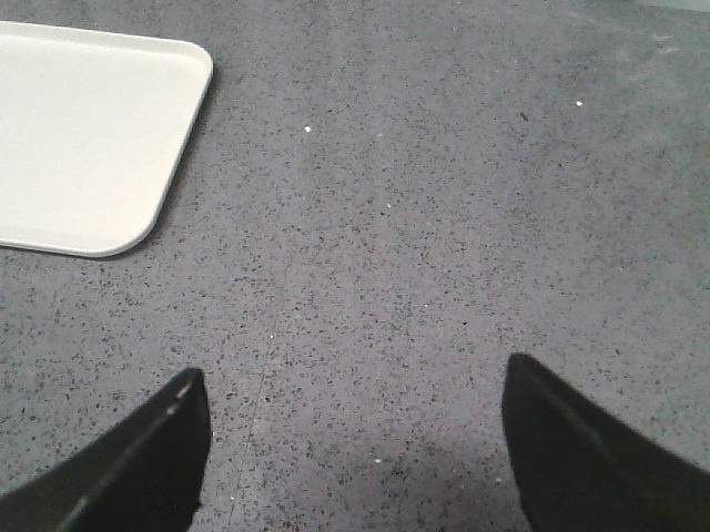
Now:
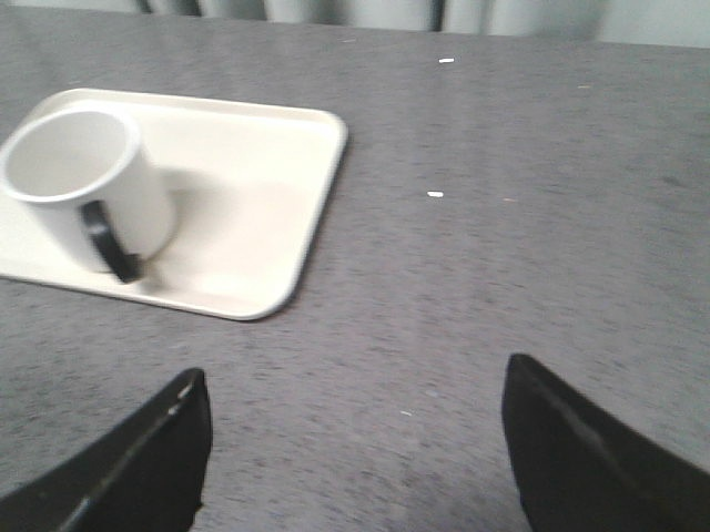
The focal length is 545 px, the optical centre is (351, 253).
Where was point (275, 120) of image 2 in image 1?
[138, 51]
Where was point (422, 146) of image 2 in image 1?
[294, 82]
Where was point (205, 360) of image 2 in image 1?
[56, 300]
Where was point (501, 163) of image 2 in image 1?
[372, 99]
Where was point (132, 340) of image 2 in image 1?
out of view
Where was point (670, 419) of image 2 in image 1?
[513, 327]
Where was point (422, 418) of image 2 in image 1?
[286, 341]
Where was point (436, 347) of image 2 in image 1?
[303, 275]
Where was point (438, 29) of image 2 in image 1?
out of view
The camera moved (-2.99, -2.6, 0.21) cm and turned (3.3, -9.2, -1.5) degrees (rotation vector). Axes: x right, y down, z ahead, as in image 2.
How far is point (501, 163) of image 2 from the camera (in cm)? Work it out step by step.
Match in image 1: (372, 99)
Lens distortion: small
Without the rotation = (372, 99) rotated by (-3.3, 9.2, 1.5) degrees = (464, 132)
Disparity in x = 464 - 501 = -37 px
Pixels from centre = 464 - 351 = 113 px
Depth = (focal length × move right - pixels from centre × move ahead) / disparity = (545 × (-2.99) - 113 × 0.21) / (-37) = (-1629.55 - 23.73) / (-37) = -1653.28 / (-37) = 44.7 cm
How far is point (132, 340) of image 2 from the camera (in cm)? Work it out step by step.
Match in image 1: out of view, so can't triangulate
Depth by eye ≈ 37.9 cm
